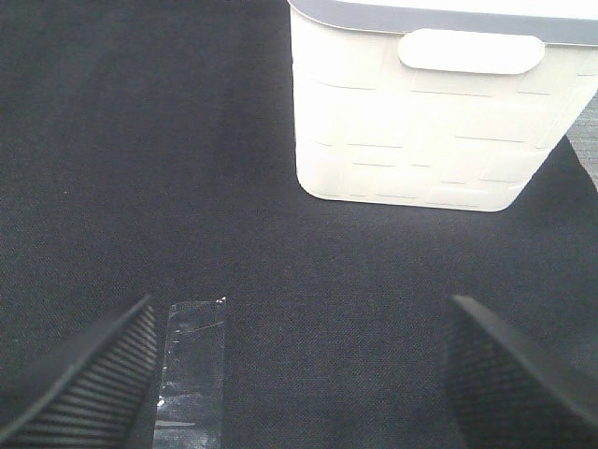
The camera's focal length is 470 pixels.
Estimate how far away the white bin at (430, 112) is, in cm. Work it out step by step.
True span ≈ 21.4 cm
Opposite edges: (293, 105), (586, 105)
Span in the image = 586 − 293 = 293 px
Depth = focal length × true span ÷ span in the image = 470 × 21.4 ÷ 293 = 34.3 cm
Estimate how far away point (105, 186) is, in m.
0.443
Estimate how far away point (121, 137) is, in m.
0.486
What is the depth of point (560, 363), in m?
0.086
